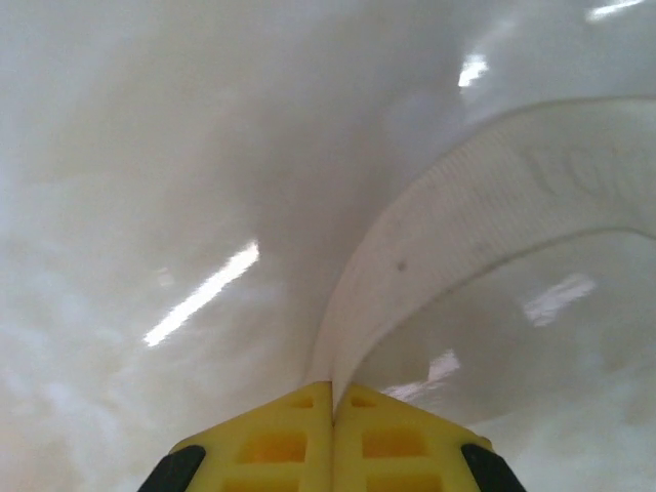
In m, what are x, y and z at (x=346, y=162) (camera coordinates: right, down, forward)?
(0.004, -0.017, 0.078)

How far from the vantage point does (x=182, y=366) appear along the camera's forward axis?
101 mm

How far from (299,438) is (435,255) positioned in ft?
0.139

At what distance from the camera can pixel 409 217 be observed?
80 millimetres

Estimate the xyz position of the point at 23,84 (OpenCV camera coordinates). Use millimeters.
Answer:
(-60, -33, 79)

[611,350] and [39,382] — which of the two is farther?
[39,382]

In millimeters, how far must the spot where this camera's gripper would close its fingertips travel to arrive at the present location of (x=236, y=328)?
28

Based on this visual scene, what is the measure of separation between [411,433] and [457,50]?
0.067 meters

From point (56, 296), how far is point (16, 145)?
0.036 metres

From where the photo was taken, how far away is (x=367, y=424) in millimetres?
71

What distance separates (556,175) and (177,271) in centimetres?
8.0

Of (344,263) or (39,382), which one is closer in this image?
(344,263)

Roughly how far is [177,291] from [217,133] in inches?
1.48

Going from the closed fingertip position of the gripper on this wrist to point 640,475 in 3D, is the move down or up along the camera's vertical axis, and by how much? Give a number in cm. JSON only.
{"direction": "down", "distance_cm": 2.0}

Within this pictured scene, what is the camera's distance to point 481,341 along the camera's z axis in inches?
3.53

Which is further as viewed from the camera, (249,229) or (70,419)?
(70,419)

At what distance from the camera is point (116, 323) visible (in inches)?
3.86

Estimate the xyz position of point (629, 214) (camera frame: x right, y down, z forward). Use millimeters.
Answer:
(57, -7, 75)

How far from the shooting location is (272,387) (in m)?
0.100

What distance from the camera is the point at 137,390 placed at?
0.345 ft

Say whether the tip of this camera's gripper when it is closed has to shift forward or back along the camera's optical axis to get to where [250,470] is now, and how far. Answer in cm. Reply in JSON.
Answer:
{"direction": "back", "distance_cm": 3.5}

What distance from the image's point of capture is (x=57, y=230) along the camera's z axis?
90 mm

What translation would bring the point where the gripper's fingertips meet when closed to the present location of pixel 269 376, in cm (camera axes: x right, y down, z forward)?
(-1.5, -0.4, 0.6)

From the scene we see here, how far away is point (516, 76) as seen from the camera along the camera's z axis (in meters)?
0.070

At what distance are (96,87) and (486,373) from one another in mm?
102
